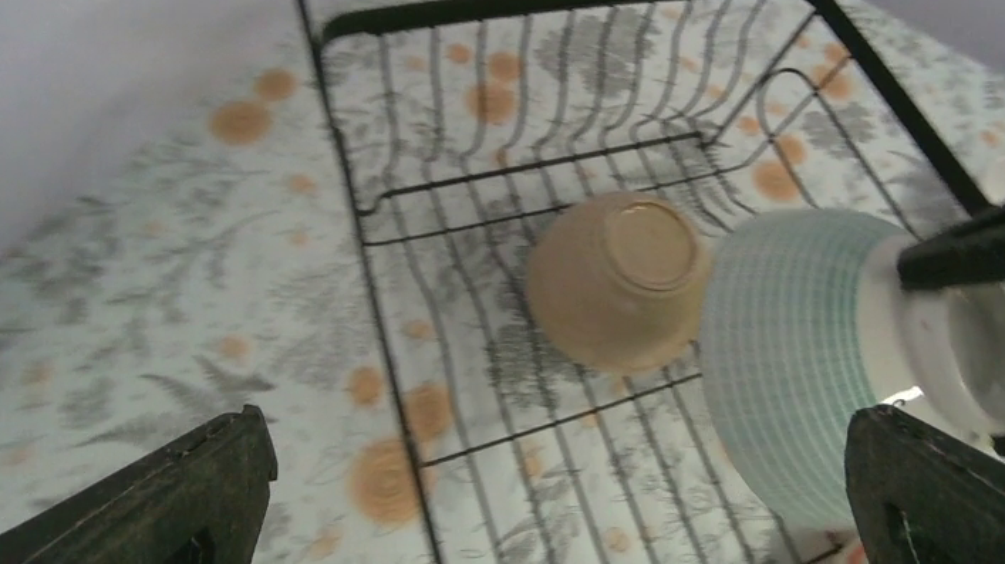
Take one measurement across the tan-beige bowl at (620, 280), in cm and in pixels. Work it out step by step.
Actual size ≈ 10.7 cm
Edge pixels: (598, 370), (632, 192)
Size in pixels = √((632 − 598)² + (370 − 192)²) = 181 px
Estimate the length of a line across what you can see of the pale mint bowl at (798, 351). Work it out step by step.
Actual size ≈ 7.4 cm
Edge pixels: (715, 427), (933, 291)
Size in pixels = √((933 − 715)² + (427 − 291)²) = 257 px
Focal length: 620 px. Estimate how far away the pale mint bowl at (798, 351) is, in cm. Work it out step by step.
Depth = focal length × actual size ÷ size in pixels = 620 × 7.4 ÷ 257 = 17.9 cm
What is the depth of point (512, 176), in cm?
45.3
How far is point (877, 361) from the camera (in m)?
0.169
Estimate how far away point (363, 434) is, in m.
0.347
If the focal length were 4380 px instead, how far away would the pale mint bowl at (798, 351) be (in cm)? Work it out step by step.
Depth = focal length × actual size ÷ size in pixels = 4380 × 7.4 ÷ 257 = 126.1 cm
